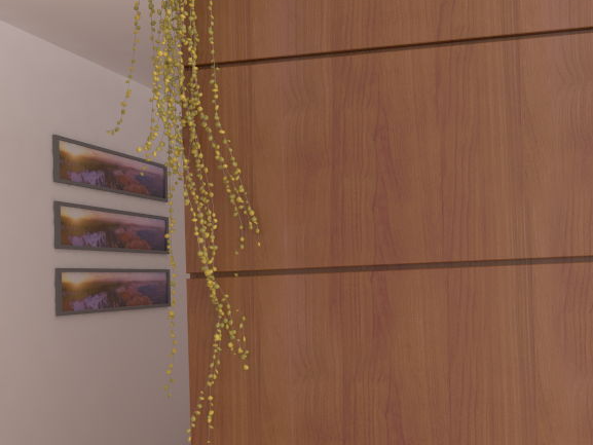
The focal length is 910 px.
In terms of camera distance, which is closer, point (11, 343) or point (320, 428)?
point (320, 428)

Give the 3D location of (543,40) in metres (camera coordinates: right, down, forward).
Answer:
(0.44, -0.32, 1.59)

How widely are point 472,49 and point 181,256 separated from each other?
494 cm

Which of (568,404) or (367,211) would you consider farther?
(367,211)

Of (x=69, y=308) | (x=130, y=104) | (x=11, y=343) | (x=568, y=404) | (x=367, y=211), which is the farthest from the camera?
(x=130, y=104)

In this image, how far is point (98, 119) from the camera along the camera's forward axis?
5.36 meters

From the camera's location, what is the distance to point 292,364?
5.51 feet

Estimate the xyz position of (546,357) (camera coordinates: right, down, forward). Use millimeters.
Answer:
(432, 233, 1554)

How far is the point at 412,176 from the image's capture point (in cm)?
164

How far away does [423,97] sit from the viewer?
64.5 inches

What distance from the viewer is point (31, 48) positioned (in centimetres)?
472

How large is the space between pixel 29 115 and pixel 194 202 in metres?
3.17

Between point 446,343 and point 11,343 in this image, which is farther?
point 11,343

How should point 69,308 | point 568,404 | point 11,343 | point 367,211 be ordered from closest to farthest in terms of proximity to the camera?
point 568,404 → point 367,211 → point 11,343 → point 69,308

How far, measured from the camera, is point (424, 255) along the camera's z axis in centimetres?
162

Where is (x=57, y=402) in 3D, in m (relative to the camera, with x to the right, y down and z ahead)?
(-1.23, 0.93, 4.77)

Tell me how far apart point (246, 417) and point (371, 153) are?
54cm

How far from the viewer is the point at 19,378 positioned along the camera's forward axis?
14.6 ft

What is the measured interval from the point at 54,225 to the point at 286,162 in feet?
11.1

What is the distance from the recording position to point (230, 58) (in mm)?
1748

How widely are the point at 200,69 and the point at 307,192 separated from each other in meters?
0.32

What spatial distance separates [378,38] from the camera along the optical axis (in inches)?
65.7

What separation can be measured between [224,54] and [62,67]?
11.4 ft
